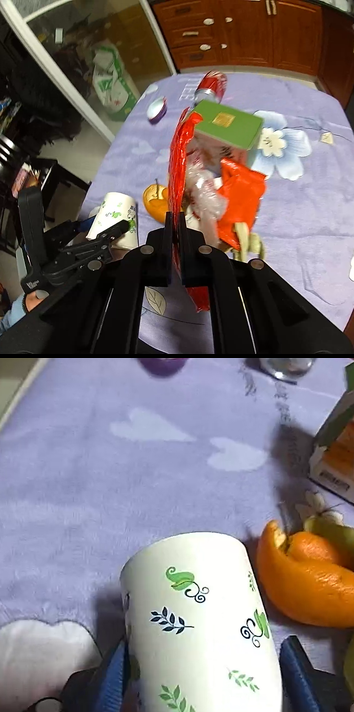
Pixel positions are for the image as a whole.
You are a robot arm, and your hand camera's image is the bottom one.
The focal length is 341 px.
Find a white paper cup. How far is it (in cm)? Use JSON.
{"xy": [200, 643], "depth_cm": 9.9}
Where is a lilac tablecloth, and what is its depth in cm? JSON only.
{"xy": [59, 489], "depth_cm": 18.6}
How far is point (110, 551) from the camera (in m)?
0.176
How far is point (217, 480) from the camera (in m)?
0.220
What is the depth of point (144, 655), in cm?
10.5
